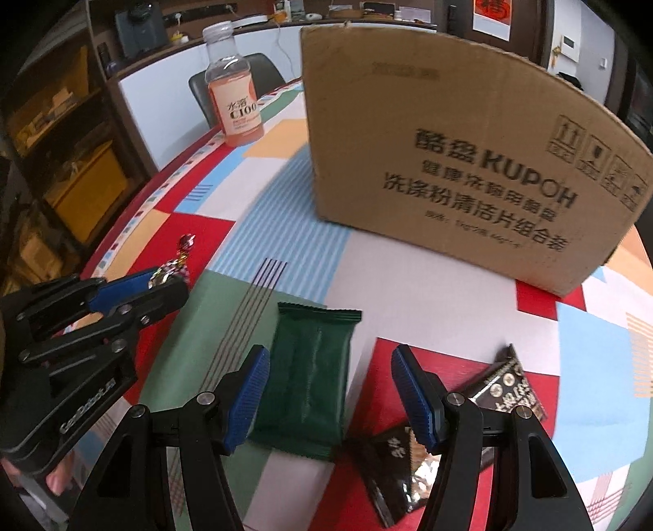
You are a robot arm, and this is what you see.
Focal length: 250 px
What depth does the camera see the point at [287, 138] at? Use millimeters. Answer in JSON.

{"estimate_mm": 308}

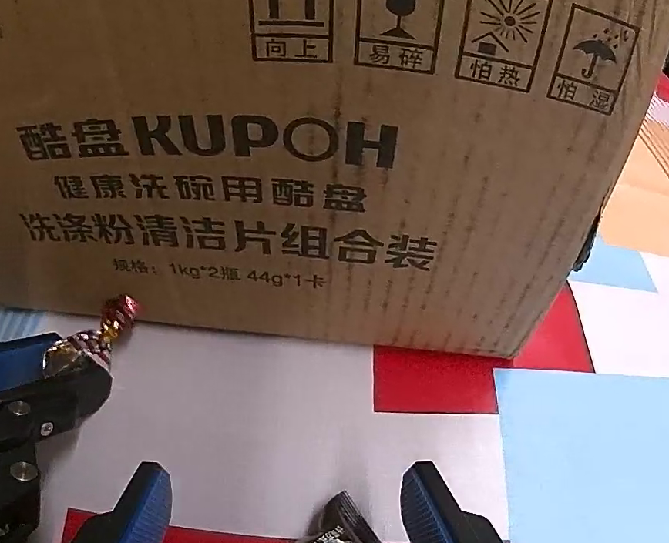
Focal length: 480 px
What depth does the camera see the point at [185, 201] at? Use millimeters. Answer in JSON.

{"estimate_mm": 128}

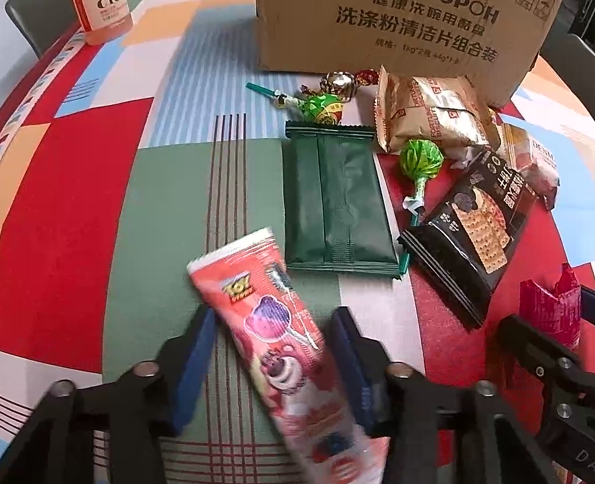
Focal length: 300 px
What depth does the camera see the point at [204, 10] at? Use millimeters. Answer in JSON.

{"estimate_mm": 267}

